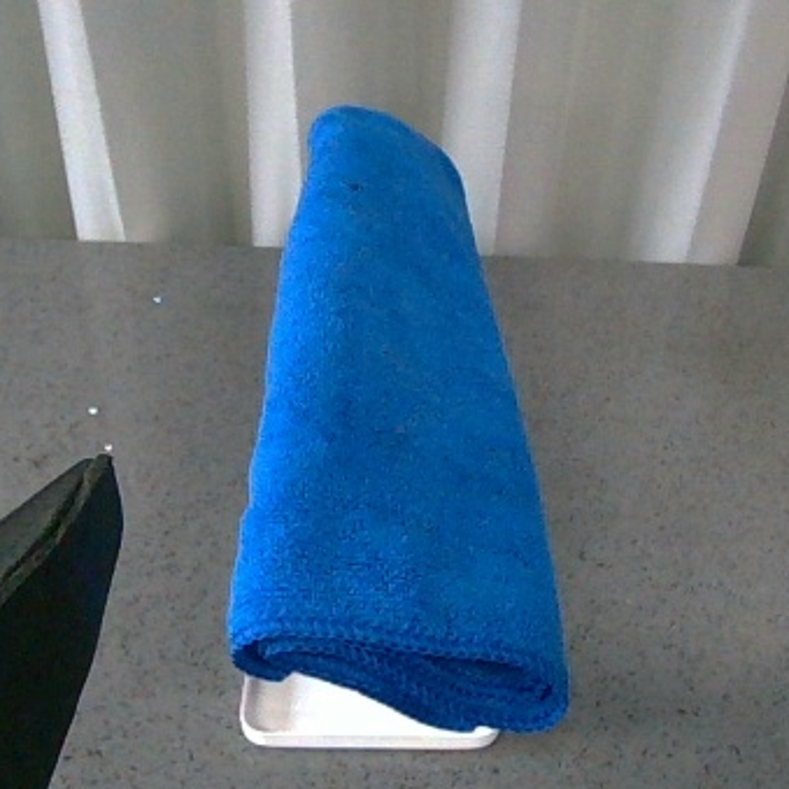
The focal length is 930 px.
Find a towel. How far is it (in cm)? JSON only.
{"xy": [392, 431], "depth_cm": 33.0}
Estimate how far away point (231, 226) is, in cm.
77.7
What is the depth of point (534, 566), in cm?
31.2
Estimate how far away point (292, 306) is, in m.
0.38
